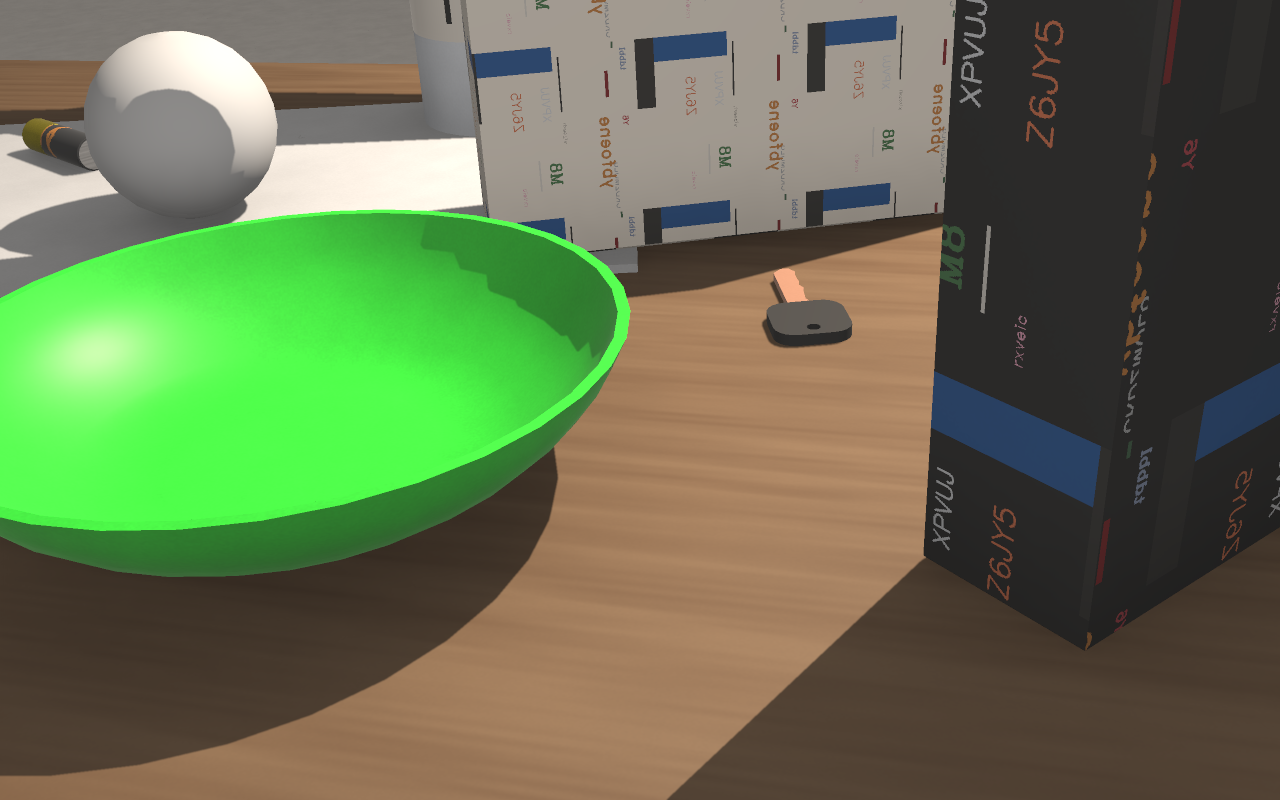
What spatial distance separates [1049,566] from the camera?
25.6 cm

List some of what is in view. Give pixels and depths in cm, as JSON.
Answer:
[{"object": "key", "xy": [805, 316], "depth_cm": 39.0}, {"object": "battery", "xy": [58, 142], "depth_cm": 55.7}]

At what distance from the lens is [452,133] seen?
0.576 meters

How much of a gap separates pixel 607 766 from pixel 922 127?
0.279 metres

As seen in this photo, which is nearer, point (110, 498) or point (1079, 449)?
point (1079, 449)

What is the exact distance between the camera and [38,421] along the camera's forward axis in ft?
1.085

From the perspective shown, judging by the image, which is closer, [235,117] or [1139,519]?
[1139,519]

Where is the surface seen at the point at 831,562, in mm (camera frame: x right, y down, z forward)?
(41, 35, 287)

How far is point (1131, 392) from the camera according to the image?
0.759ft

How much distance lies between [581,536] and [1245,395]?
14.1 cm

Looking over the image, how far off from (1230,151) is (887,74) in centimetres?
22.2

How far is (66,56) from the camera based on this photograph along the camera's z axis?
12.946 ft

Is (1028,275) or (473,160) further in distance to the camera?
(473,160)

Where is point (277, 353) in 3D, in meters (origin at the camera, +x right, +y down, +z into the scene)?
(-0.102, -0.013, 0.375)

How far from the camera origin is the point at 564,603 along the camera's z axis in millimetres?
279

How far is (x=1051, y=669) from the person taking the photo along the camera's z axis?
0.828ft

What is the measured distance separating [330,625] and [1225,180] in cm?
19.1

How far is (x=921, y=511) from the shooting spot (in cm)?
30.2
